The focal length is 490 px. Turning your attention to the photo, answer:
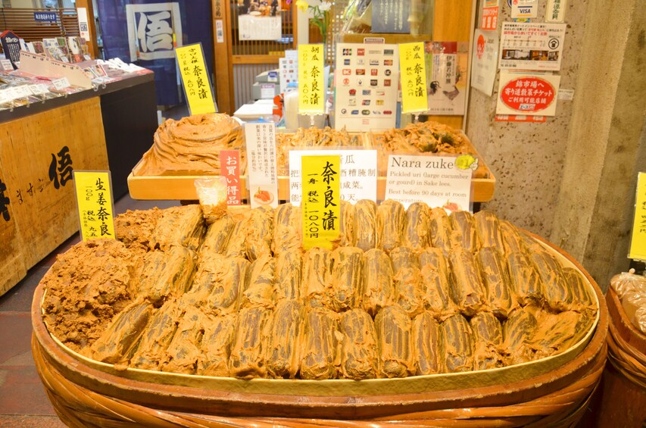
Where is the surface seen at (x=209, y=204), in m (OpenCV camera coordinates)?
(-0.47, -0.04, 2.05)

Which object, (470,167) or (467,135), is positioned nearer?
(470,167)

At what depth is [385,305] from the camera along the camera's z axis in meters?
1.62

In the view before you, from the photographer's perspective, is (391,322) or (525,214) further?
(525,214)

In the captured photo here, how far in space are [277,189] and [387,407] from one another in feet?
4.07

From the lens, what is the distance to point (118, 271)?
66.2 inches

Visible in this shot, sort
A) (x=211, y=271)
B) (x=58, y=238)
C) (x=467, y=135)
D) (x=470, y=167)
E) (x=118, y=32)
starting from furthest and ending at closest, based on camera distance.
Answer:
1. (x=118, y=32)
2. (x=58, y=238)
3. (x=467, y=135)
4. (x=470, y=167)
5. (x=211, y=271)

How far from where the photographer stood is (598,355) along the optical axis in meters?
1.52

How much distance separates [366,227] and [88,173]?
1.07 m

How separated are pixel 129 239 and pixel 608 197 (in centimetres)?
219

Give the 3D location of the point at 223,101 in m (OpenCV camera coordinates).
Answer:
(-1.82, -2.04, 8.99)

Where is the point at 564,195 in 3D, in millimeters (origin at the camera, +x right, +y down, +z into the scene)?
(1376, -108, 2818)

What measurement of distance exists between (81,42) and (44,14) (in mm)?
1081

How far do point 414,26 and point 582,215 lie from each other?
1776 millimetres

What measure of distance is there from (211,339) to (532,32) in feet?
7.42

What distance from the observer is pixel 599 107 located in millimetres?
2402

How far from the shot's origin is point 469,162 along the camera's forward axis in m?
2.19

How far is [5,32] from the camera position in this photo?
4730mm

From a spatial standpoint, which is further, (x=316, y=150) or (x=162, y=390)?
(x=316, y=150)

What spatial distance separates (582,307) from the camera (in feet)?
5.27

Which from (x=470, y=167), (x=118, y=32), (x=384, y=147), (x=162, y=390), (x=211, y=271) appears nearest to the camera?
(x=162, y=390)

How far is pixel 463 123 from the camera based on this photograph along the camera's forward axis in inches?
132

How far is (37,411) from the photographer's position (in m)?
2.69
